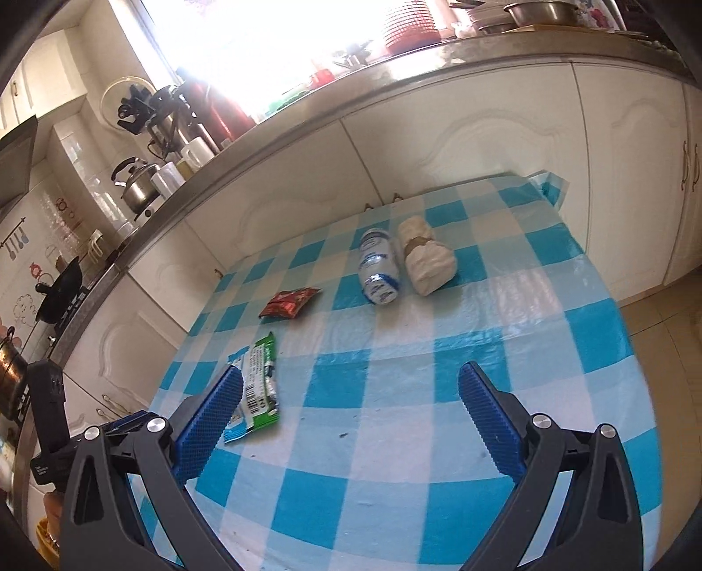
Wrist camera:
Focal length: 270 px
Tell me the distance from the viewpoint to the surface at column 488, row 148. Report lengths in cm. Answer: around 34.2 centimeters
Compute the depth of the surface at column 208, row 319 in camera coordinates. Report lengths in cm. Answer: around 43.9 centimeters
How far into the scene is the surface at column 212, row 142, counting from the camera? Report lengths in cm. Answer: around 70.5 centimeters
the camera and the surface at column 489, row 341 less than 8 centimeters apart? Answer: no
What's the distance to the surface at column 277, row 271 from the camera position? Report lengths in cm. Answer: around 43.9 centimeters
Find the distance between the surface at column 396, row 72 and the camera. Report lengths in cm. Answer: around 26.9 centimeters
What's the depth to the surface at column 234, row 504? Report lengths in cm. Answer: around 16.3 centimeters
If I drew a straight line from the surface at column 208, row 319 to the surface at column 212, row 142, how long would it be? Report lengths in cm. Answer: around 63.4 centimeters
